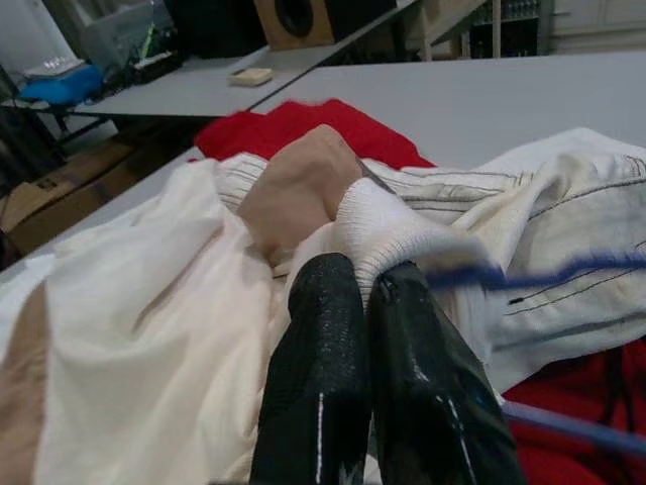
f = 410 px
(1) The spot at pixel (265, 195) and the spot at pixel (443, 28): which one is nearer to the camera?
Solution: the spot at pixel (265, 195)
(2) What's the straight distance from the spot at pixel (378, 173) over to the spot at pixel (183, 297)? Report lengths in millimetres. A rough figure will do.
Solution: 165mm
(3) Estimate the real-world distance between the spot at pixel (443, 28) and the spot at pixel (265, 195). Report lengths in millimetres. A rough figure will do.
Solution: 1033mm
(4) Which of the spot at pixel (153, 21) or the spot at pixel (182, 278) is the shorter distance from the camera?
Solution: the spot at pixel (182, 278)
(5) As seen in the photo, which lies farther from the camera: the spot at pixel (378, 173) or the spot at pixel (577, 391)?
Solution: the spot at pixel (378, 173)
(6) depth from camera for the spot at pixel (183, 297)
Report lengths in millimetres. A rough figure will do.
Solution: 218mm
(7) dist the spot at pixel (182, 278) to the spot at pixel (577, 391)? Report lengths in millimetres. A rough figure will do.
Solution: 210mm
